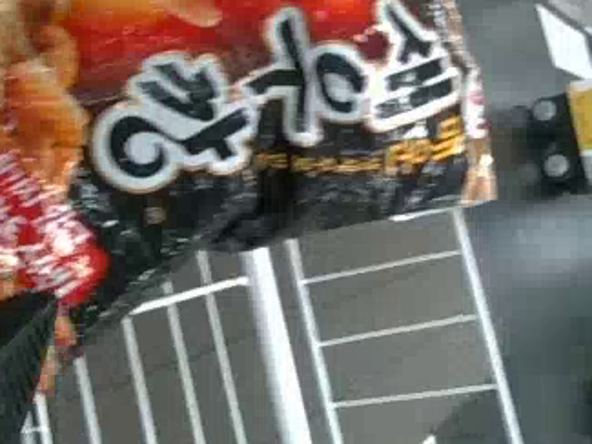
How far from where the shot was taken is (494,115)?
3.69m

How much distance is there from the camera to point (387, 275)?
809 mm

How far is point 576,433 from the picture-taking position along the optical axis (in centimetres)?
362.8

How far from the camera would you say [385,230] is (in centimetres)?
83.3

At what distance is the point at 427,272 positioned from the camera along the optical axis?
89.3cm

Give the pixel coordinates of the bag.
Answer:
[261, 51]

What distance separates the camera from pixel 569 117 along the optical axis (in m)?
3.99

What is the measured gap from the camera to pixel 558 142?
4029mm

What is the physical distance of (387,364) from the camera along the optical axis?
766mm
